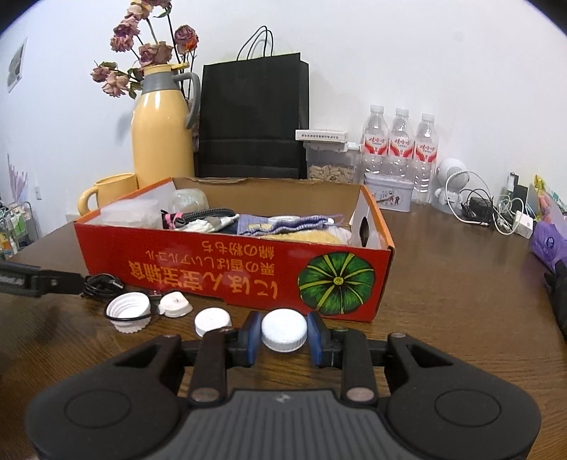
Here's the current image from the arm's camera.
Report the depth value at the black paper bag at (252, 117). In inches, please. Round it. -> The camera sees the black paper bag at (252, 117) at a depth of 21 inches.
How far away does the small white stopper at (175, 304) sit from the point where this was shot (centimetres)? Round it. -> The distance from the camera to the small white stopper at (175, 304) is 21 centimetres.
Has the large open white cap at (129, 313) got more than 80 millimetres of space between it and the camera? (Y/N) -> Y
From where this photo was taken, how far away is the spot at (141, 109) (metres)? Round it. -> The estimated depth of the spot at (141, 109) from the camera is 0.43 metres.
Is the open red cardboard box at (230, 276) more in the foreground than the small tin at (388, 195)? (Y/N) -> Y
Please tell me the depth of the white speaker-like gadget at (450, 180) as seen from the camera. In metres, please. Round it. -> The depth of the white speaker-like gadget at (450, 180) is 0.50 metres.
